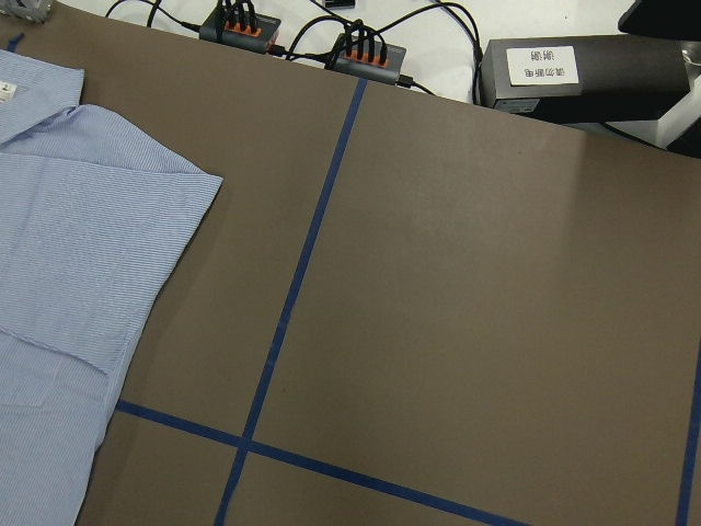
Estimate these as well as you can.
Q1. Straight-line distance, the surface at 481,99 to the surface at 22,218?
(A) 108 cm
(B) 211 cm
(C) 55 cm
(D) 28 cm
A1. C

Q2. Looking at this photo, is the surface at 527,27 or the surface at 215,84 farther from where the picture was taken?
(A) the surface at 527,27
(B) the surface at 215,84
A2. A

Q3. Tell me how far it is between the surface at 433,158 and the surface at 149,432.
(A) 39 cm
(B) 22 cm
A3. A

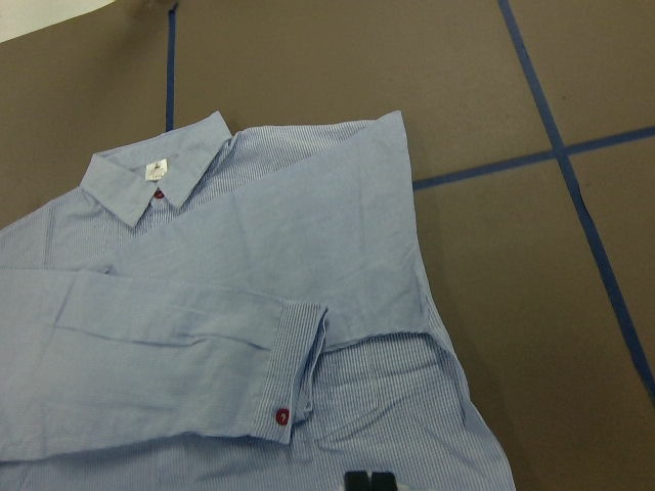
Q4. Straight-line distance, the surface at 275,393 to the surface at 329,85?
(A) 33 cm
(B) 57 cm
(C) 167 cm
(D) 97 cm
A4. A

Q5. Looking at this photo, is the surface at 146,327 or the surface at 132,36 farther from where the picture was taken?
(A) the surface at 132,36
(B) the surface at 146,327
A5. A

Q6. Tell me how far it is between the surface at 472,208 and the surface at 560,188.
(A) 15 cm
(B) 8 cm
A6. B

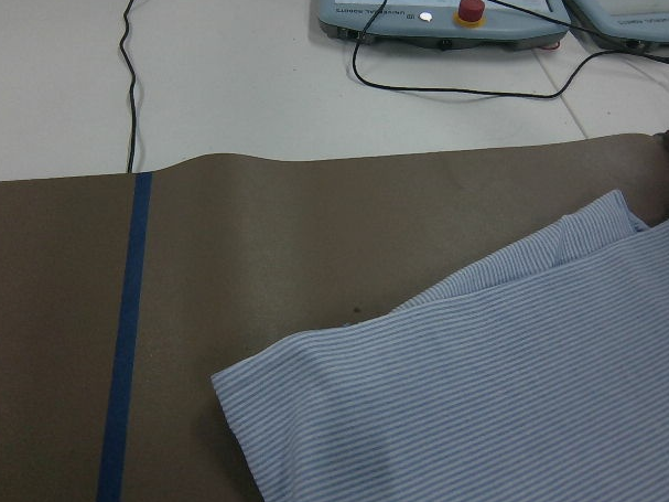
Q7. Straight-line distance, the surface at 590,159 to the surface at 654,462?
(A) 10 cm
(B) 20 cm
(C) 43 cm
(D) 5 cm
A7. B

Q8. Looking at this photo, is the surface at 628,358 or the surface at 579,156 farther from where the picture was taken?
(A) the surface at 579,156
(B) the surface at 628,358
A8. A

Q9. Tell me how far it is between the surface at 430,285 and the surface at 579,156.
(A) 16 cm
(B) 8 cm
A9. A

